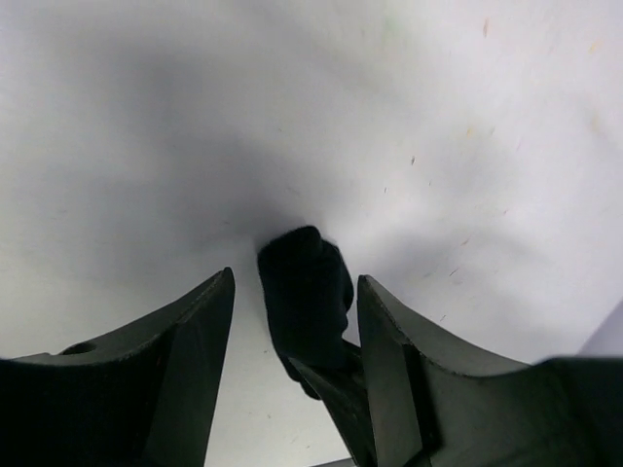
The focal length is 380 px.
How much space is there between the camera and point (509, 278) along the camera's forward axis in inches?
14.00

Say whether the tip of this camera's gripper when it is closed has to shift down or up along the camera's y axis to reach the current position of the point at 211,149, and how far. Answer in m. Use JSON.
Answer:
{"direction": "up", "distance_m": 0.053}

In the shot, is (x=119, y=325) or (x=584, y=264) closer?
(x=119, y=325)

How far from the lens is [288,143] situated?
0.173m

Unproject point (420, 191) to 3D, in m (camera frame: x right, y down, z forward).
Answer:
(0.067, -0.027, 0.232)

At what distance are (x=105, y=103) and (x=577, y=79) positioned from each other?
0.936 feet

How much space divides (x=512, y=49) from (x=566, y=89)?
7.2 cm

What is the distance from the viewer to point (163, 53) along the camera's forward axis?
0.131m

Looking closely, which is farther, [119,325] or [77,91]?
[119,325]

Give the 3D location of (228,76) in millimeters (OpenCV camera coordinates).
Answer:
(-31, -61, 146)

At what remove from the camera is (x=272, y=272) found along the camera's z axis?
184mm

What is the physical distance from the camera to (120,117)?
135mm

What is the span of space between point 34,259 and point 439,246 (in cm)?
23.6

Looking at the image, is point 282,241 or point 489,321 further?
point 489,321

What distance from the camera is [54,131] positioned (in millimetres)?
128

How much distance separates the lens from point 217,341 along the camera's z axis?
12.3 cm

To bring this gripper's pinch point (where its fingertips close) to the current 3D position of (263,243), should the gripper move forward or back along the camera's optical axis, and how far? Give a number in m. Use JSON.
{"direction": "forward", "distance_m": 0.045}

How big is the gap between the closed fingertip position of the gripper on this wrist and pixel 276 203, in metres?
0.051

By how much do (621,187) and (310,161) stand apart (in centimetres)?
36.8

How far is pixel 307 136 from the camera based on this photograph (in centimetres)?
17.6

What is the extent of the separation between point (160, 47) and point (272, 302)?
0.396ft

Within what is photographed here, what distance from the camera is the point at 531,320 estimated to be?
1.443 feet

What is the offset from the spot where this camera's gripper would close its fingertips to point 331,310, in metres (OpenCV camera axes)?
(0.017, 0.020, 0.044)

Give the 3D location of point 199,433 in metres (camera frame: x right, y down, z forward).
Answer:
(-0.031, 0.055, 0.105)

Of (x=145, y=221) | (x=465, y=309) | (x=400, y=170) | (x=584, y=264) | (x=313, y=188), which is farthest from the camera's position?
(x=584, y=264)

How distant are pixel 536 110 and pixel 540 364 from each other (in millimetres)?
262

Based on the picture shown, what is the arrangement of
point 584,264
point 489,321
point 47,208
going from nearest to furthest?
point 47,208, point 489,321, point 584,264
